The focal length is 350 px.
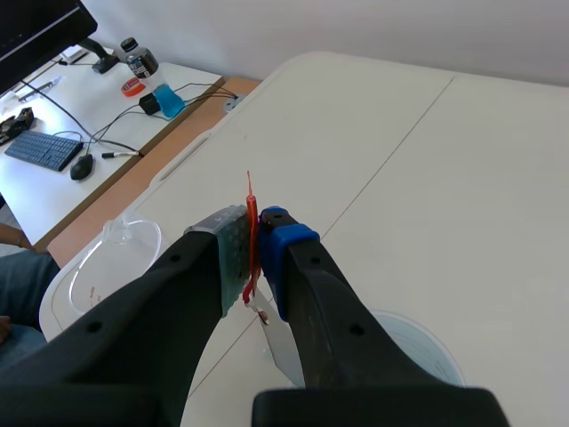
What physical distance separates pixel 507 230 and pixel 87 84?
62.33 inches

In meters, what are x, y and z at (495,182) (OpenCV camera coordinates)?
(0.195, -0.027, 0.327)

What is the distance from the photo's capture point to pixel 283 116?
0.49m

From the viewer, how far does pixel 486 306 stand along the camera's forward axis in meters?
0.27

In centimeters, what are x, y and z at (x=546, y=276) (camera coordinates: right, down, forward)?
(20.0, 5.0, 26.7)

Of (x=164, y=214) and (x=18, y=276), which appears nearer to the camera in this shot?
(x=164, y=214)

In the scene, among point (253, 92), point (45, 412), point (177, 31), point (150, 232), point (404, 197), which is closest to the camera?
point (45, 412)

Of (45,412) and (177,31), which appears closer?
(45,412)

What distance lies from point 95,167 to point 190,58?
19.16 inches

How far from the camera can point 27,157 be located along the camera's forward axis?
1159 mm

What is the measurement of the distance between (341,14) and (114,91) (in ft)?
3.18

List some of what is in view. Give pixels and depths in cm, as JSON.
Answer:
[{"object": "orange handle", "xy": [253, 227], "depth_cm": 12.5}]

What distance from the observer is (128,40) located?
879 mm

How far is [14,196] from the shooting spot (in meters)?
1.05

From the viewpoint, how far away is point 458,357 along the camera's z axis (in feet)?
0.84

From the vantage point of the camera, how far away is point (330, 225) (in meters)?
0.36

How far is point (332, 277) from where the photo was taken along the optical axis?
0.267ft

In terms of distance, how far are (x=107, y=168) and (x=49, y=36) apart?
0.57 metres
